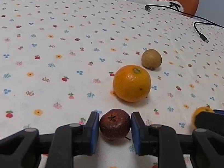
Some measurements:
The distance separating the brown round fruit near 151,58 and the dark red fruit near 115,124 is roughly 14 cm.
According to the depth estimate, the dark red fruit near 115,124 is 14 cm from the camera.
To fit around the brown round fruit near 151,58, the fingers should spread 3 cm.
